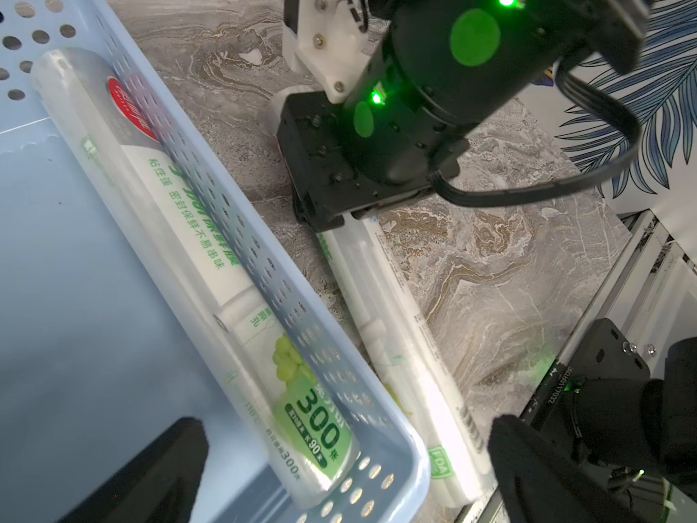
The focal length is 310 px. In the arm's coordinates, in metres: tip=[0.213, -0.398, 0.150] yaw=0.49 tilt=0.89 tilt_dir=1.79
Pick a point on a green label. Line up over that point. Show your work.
Green label: at (307, 414)
Going straight down, the gripper lands at: (297, 418)
Gap right in the picture ≈ 0.005 m
Gap up in the picture ≈ 0.002 m
Picture right, in the arm's axes = (cos(yaw), sin(yaw)) = (cos(0.49), sin(0.49)) = (0.882, 0.471)
Picture up, in the arm's axes = (-sin(yaw), cos(yaw)) = (-0.471, 0.882)
Move = gap right × picture right + gap up × picture up = 0.005 × (0.882, 0.471) + 0.002 × (-0.471, 0.882) = (0.003, 0.004) m
Target = tip + move = (0.213, -0.398) + (0.003, 0.004) = (0.216, -0.394) m
Length of the move = √(0.003² + 0.004²) = 0.005 m
Already lined up (within 0.02 m)? 0.005 < 0.02, so yes
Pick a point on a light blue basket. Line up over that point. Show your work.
Light blue basket: at (55, 364)
Going straight down, the gripper lands at: (297, 418)
Gap right in the picture ≈ -0.138 m
Gap up in the picture ≈ 0.027 m
Picture right, in the arm's axes = (cos(yaw), sin(yaw)) = (cos(0.49), sin(0.49)) = (0.882, 0.471)
Picture up, in the arm's axes = (-sin(yaw), cos(yaw)) = (-0.471, 0.882)
Move = gap right × picture right + gap up × picture up = -0.138 × (0.882, 0.471) + 0.027 × (-0.471, 0.882) = (-0.134, -0.041) m
Target = tip + move = (0.213, -0.398) + (-0.134, -0.041) = (0.079, -0.439) m
Length of the move = √((-0.134)² + (-0.041)²) = 0.140 m
Already lined up (within 0.02 m)? 0.140 ≥ 0.02, so no
